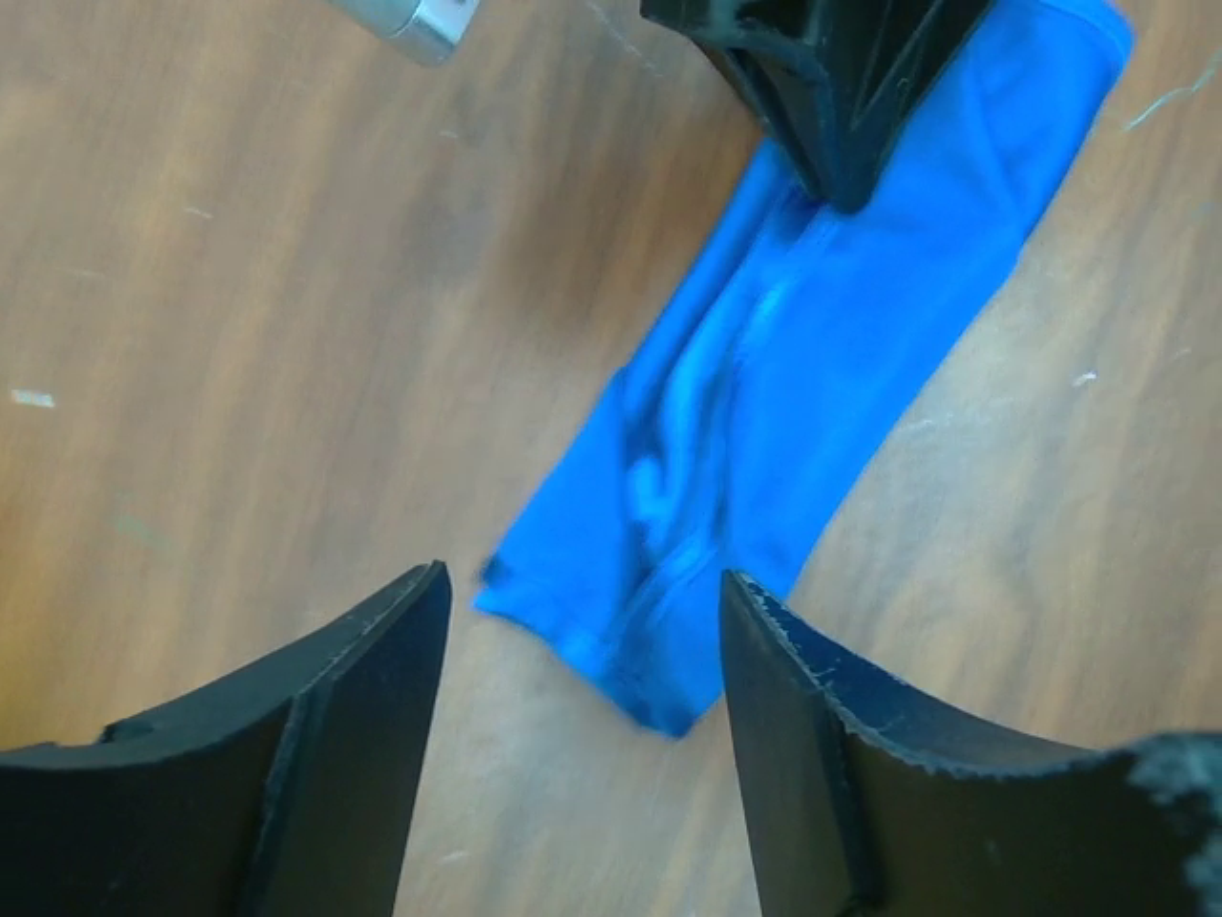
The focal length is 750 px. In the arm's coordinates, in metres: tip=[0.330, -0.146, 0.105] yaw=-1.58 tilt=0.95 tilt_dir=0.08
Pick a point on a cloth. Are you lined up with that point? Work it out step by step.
Cloth: at (812, 319)
Where the gripper would land, going straight down: (623, 570)
Error right in the picture ≈ 0.058 m
Error up in the picture ≈ 0.078 m
Picture right, in the arm's axes = (cos(yaw), sin(yaw)) = (cos(-1.58), sin(-1.58)) = (-0.009, -1.000)
Picture up, in the arm's axes = (-sin(yaw), cos(yaw)) = (1.000, -0.009)
Move = error right · picture right + error up · picture up = 0.058 · (-0.009, -1.000) + 0.078 · (1.000, -0.009) = (0.077, -0.059) m
Goal = tip + move = (0.330, -0.146) + (0.077, -0.059) = (0.407, -0.205) m
Distance to move = √(0.077² + (-0.059)²) = 0.097 m
Lined up (within 0.02 m)? 0.097 ≥ 0.02, so no
